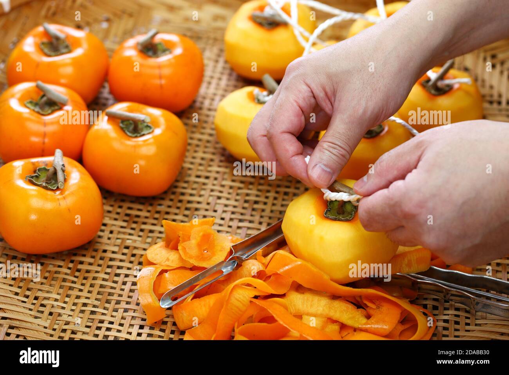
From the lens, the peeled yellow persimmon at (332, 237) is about 51.6 centimetres away.
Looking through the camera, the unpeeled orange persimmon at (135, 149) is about 59.9 centimetres away.
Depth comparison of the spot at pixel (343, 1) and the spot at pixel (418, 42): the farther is the spot at pixel (343, 1).
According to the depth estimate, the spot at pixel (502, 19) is 58.3 centimetres from the camera.
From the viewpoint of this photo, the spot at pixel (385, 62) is 53.2 centimetres away.
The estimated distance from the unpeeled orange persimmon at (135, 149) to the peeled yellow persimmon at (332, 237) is 17.1 centimetres.
